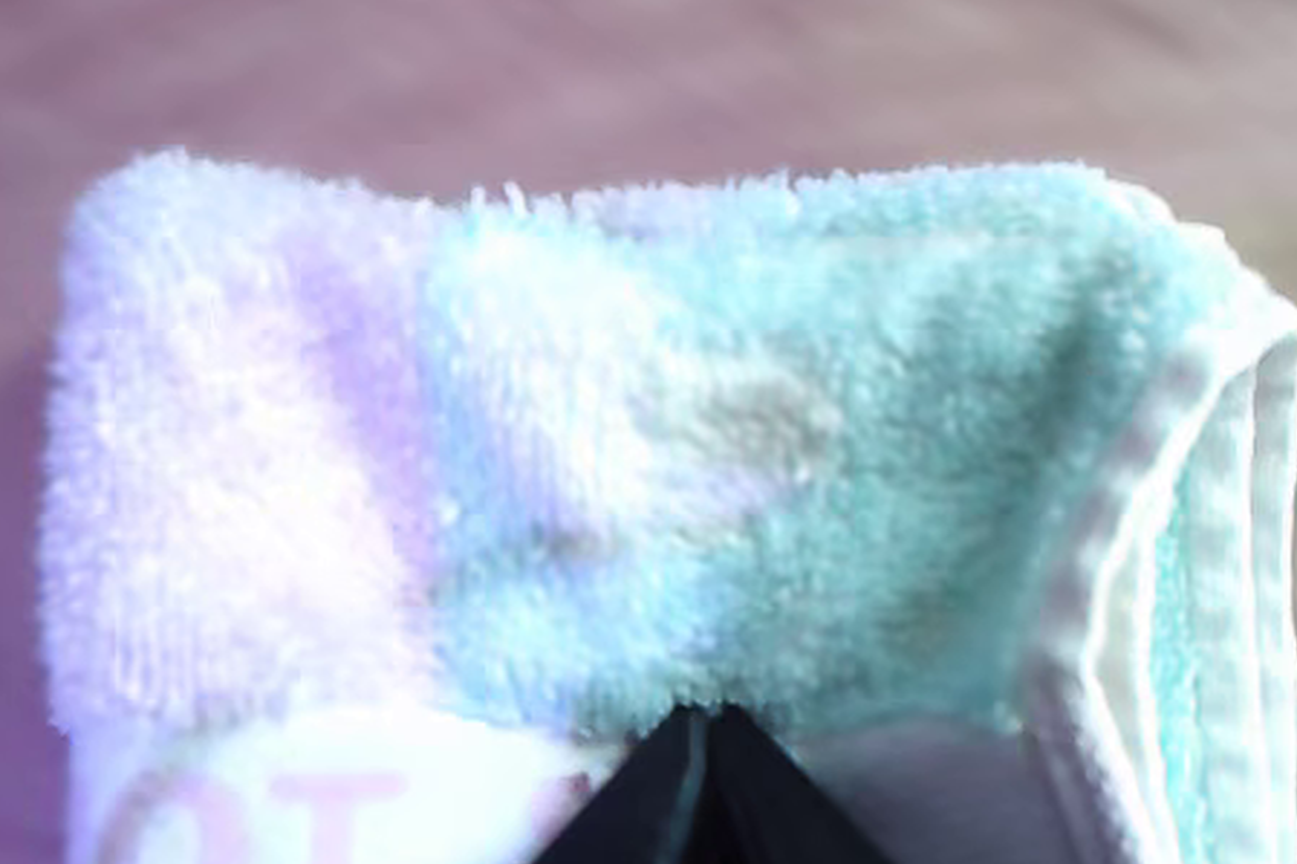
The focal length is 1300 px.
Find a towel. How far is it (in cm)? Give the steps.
Location: (911, 466)
Edges: (44, 579), (1289, 585)
Size in the image = sqrt((1289 - 44)**2 + (585 - 579)**2) = 1245 px
Actual size ~ 11.7 cm
Distance = focal length * actual size / size in the image = 1300 * 11.7 / 1245 = 12.2 cm
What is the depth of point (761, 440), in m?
0.126
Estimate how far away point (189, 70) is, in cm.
15.2
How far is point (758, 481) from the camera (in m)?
0.126
